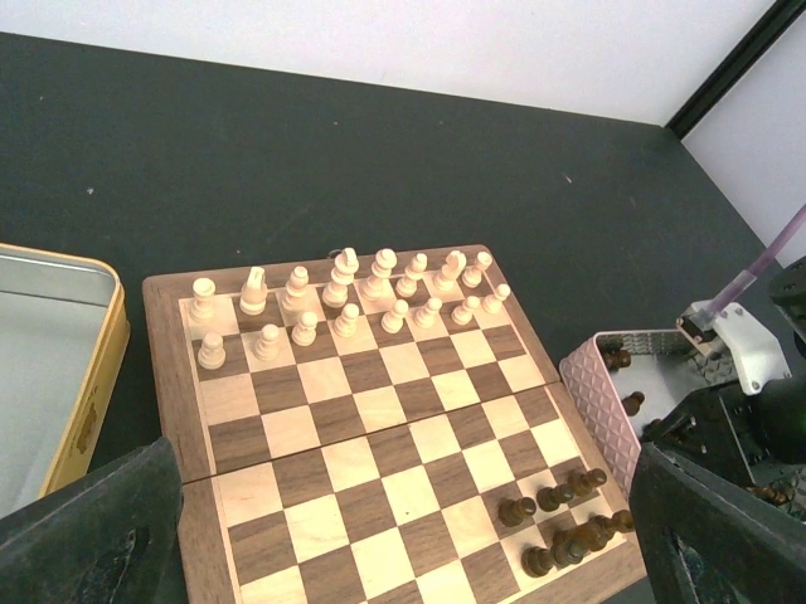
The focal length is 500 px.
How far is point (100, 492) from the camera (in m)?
0.072
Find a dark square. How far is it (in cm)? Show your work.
Location: (239, 441)
Edge pixels: (213, 449), (266, 437)
Size in the image = √((266 - 213)² + (449 - 437)²) = 54 px
Actual size ≈ 3.0 cm
Depth = focal length · actual size / size in the image = 500 · 3.0 / 54 = 27.8 cm
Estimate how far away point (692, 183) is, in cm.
73.5
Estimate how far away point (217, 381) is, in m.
0.305
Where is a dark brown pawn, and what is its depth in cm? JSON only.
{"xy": [513, 510], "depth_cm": 30.6}
